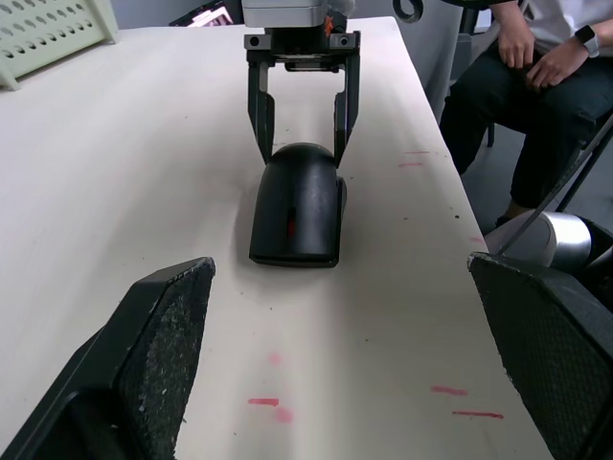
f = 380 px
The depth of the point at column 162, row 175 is 34cm.
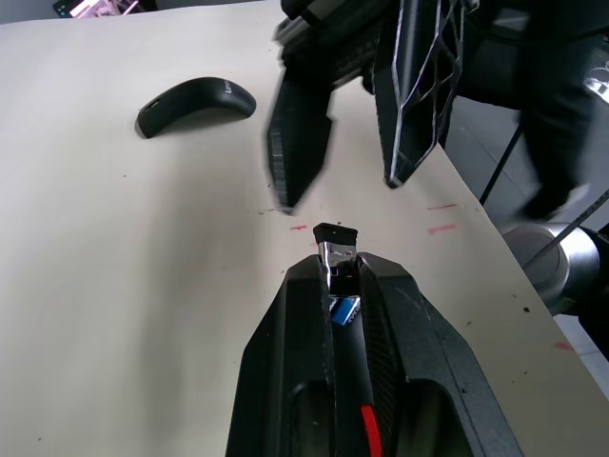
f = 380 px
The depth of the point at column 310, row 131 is 15cm.
